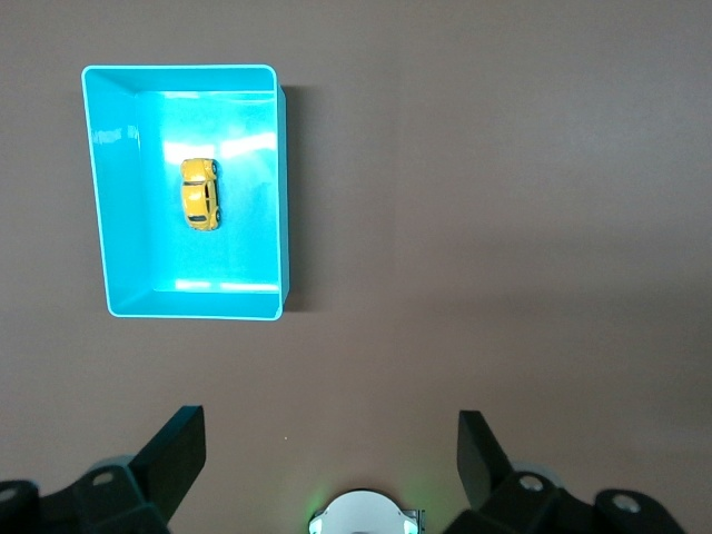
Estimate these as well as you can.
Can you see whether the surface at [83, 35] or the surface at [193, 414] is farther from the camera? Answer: surface at [83, 35]
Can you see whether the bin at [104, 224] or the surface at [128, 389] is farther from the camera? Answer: surface at [128, 389]
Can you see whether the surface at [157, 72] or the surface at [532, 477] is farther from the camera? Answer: surface at [157, 72]
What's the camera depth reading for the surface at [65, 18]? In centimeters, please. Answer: 60.0
